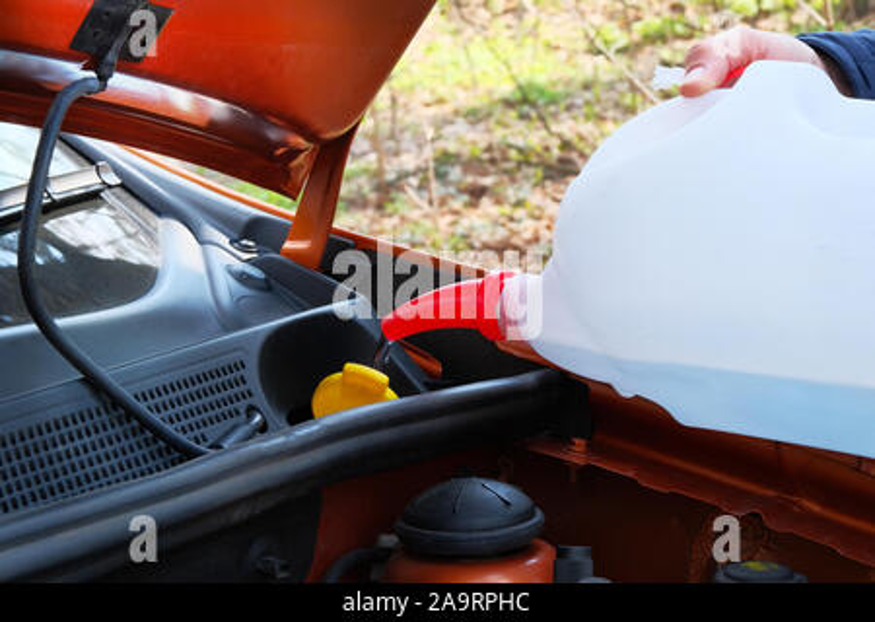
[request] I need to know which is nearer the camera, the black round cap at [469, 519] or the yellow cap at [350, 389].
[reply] Of the yellow cap at [350, 389] and the black round cap at [469, 519], the one nearer the lens is the black round cap.
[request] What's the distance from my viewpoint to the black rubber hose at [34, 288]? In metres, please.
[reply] By my estimate, the black rubber hose at [34, 288] is 1.108m from the camera.
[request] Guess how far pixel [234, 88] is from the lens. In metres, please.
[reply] From where the picture was taken, pixel [234, 88] is about 1.309m away.
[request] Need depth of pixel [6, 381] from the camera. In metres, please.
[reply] The distance between the lens and pixel [6, 381] is 1.145m.
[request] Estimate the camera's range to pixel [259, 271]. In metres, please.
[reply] The depth at pixel [259, 271] is 1.445m.
